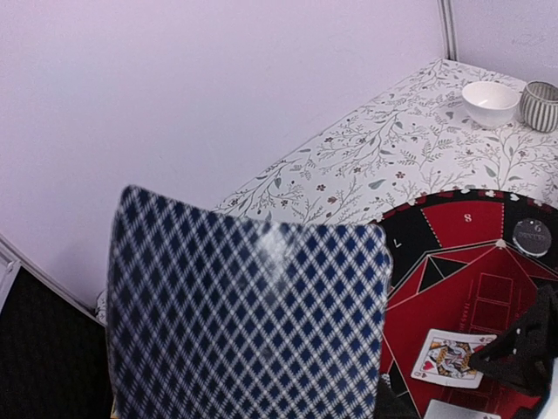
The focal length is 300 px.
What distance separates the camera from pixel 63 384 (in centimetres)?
28.4

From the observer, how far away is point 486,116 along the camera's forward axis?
17.00 inches

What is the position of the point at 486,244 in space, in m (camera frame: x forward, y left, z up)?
(0.331, -0.283, -0.053)

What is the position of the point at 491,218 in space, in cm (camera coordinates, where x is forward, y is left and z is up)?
(35.1, -30.9, -1.8)

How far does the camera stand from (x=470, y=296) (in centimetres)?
29.7

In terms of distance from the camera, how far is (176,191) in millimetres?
542

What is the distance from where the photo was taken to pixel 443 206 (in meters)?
0.400

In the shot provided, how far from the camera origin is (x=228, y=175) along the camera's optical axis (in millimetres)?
585

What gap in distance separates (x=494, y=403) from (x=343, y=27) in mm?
682

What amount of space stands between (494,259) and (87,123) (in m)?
0.631

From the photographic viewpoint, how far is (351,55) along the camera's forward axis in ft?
1.926

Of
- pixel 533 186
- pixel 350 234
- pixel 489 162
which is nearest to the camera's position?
pixel 350 234

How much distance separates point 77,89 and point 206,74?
0.219 metres

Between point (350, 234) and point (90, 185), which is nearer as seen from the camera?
point (350, 234)

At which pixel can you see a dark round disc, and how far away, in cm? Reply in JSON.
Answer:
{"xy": [532, 236], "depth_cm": 29.9}

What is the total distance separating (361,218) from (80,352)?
478mm

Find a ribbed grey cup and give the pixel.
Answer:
(540, 106)

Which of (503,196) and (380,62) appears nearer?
(503,196)

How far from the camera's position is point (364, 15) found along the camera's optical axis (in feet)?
1.808
